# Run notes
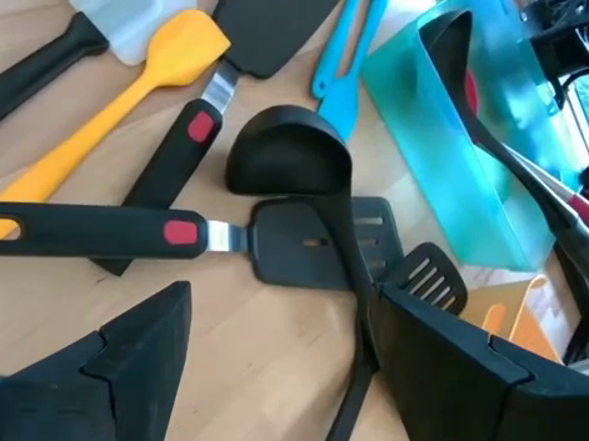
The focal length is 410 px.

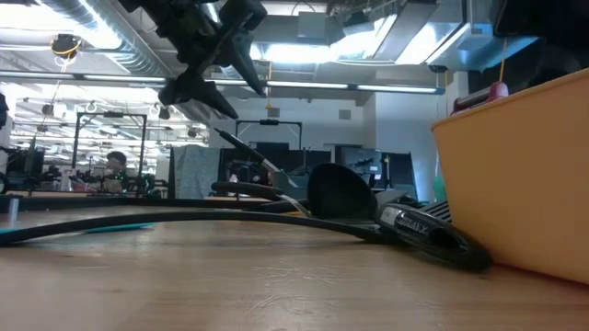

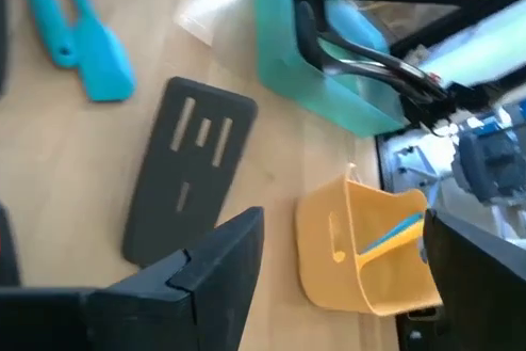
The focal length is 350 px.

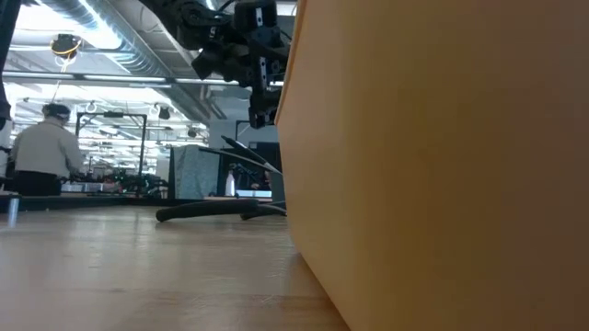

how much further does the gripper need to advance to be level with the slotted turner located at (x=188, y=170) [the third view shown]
around 14.8 cm
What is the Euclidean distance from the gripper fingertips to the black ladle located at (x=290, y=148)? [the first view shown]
around 16.3 cm
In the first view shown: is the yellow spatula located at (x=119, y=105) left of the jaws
yes
